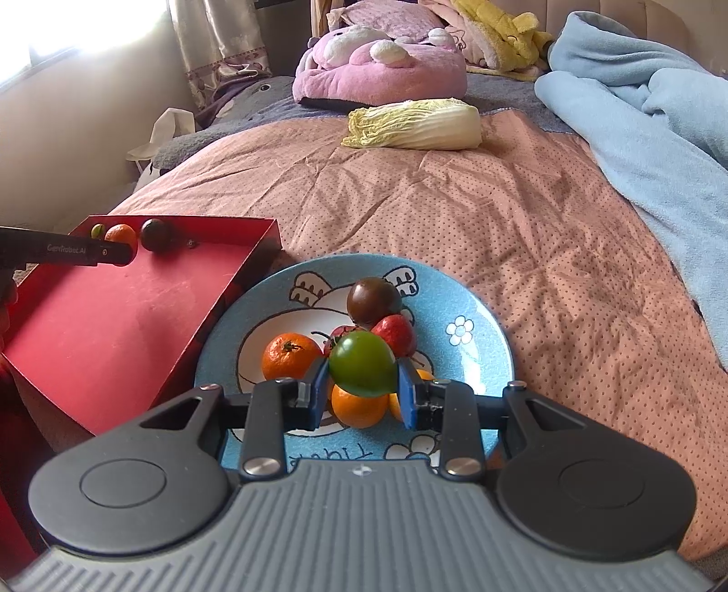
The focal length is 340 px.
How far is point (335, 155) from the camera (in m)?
0.47
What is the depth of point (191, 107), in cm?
134.6
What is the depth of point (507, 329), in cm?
23.0
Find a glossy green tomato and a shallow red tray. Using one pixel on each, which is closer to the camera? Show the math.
Glossy green tomato: at (362, 364), depth ≈ 13.1 cm
Shallow red tray: at (107, 340), depth ≈ 25.0 cm
Comparison: 13.1 < 25.0
Answer: glossy green tomato
